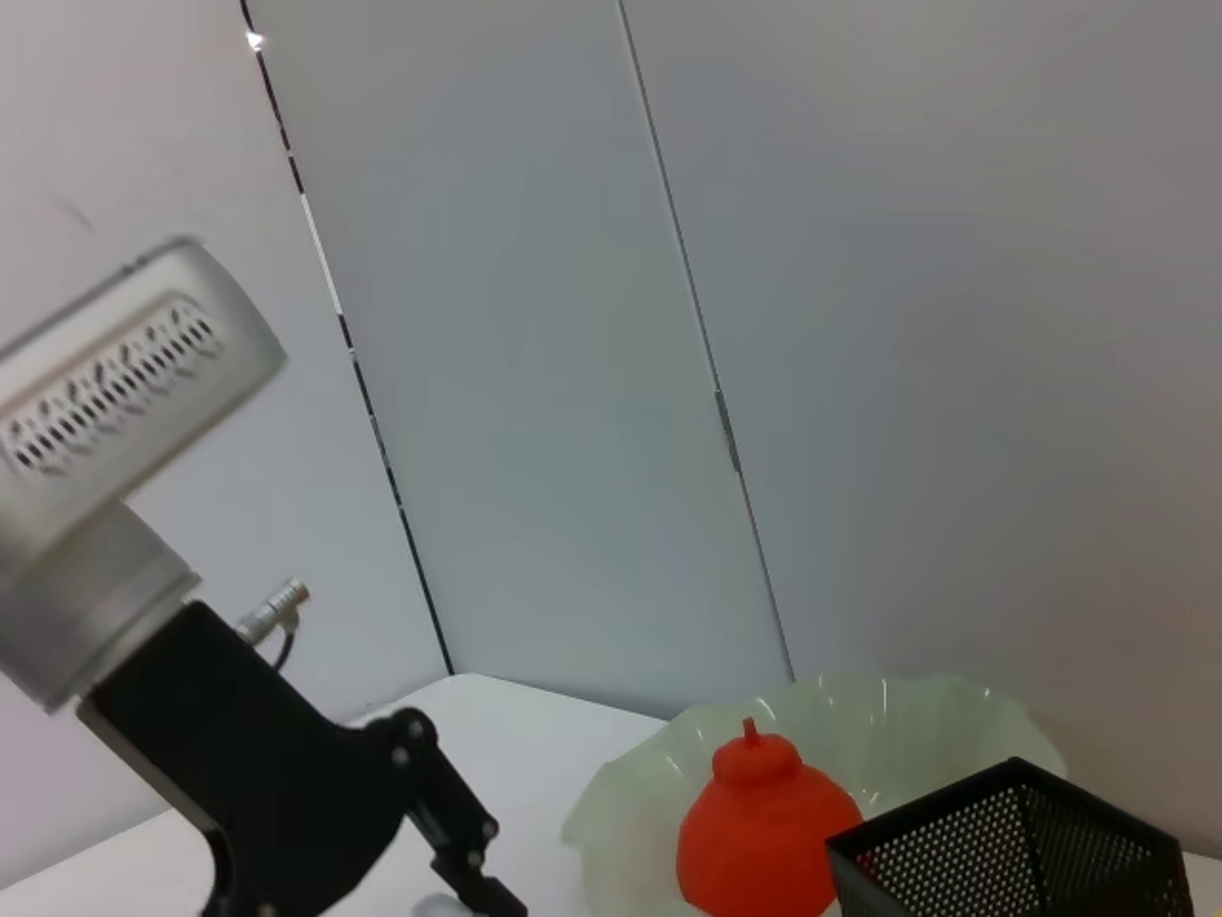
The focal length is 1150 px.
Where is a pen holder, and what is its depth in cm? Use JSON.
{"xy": [1020, 858], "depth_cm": 36.2}
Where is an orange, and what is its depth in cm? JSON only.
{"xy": [757, 833], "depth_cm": 48.0}
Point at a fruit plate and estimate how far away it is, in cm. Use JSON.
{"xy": [915, 736], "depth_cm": 57.0}
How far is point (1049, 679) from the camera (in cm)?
52.9
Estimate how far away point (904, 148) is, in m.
0.51
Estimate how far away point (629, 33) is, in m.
0.61
